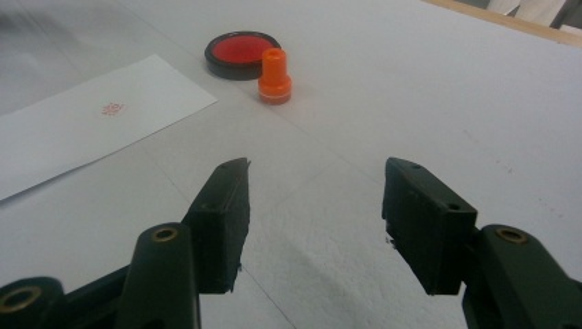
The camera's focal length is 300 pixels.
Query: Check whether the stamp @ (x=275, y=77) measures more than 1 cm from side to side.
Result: yep
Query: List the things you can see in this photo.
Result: There is a white sheet of paper with a red mark, a round black item with a red center, a small orange object, and two dark gripper fingers on a pale surface.
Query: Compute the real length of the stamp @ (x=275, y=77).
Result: approx. 4.1 cm
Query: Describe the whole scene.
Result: Two dark gripper fingers reach in from the bottom over a pale, lined surface. Beyond them, a small orange object stands beside a round black item with a red center, and a white sheet of paper with a reddish mark lies to the left.
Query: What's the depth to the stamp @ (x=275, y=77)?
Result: approx. 22.0 cm
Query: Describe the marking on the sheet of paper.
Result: The white paper has a small reddish printed mark on it.
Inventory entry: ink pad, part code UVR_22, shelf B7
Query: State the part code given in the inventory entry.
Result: UVR_22
